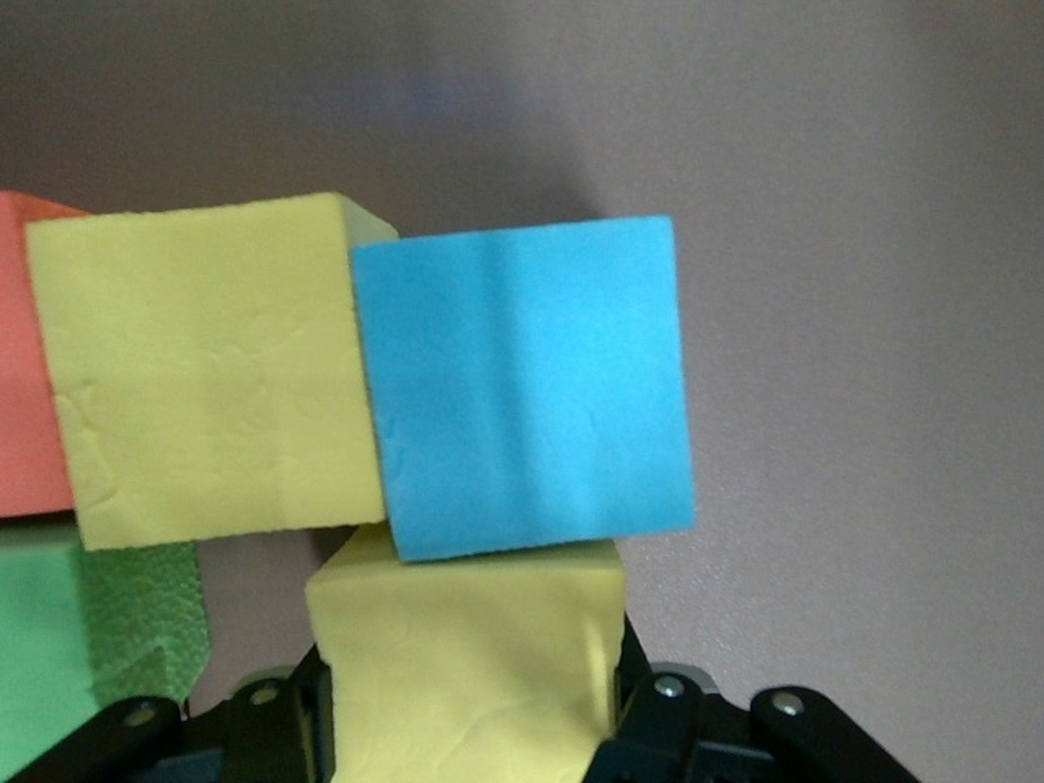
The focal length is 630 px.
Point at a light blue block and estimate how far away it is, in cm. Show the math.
Pixel: (524, 346)
Opposite edges: (510, 230), (545, 544)
Apparent size = √((545 − 510)² + (544 − 230)²) = 316 px
Actual size ≈ 6.0 cm
Depth = focal length × actual size ÷ apparent size = 630 × 6.0 ÷ 316 = 12.0 cm
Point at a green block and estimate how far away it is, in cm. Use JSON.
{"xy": [103, 627], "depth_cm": 12.9}
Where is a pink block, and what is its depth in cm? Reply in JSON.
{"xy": [35, 480], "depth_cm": 11.7}
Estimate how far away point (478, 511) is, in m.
0.12
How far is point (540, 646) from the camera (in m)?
0.12
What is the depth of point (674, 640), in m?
0.19
